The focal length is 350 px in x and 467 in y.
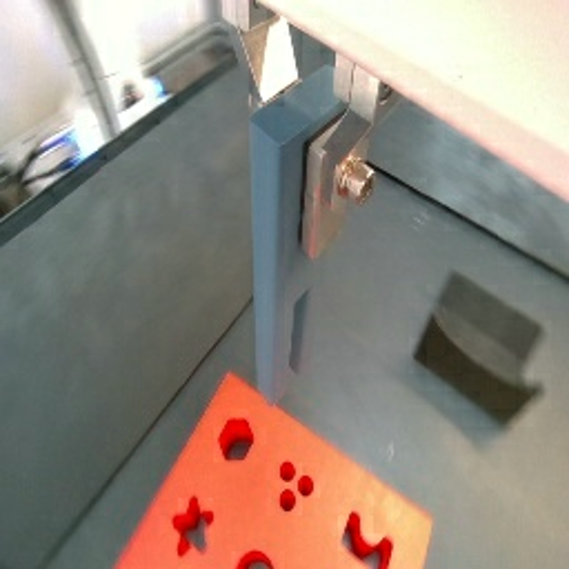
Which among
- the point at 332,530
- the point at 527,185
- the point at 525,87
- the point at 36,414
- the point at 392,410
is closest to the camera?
the point at 525,87

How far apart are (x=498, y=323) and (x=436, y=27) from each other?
466 mm

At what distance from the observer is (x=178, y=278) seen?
16.93 inches

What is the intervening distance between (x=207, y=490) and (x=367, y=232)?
0.376 m

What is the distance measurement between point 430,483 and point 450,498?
0.072ft

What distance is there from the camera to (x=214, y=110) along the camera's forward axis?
463 millimetres

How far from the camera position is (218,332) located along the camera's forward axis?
1.517 ft

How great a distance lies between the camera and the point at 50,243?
1.146ft

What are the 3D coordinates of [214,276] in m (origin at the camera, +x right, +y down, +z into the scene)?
(-0.083, -0.010, 0.459)

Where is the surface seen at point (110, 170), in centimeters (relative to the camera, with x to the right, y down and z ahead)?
(-18.7, -9.8, 38.6)

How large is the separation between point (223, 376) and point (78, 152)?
15.63 inches

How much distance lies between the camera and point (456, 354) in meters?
0.397

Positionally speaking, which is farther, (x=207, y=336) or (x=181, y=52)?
(x=181, y=52)

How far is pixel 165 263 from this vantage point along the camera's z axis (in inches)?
16.53

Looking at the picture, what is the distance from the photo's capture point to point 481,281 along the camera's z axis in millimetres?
509

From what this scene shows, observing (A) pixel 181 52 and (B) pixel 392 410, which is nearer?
(B) pixel 392 410

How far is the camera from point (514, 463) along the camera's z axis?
0.387 metres

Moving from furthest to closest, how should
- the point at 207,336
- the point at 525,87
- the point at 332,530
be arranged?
the point at 207,336, the point at 332,530, the point at 525,87

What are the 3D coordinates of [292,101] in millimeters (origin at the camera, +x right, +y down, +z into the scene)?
(5, -49, 122)

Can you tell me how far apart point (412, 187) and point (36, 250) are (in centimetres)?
54.1

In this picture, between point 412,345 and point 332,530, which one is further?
point 412,345

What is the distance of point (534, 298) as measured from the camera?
1.614 feet

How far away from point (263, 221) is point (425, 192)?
52.5 centimetres
